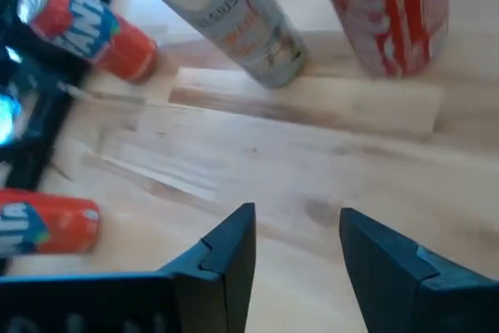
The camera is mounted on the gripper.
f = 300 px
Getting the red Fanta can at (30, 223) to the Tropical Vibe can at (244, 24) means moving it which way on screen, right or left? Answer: right
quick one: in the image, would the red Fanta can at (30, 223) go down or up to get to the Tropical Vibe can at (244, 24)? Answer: up
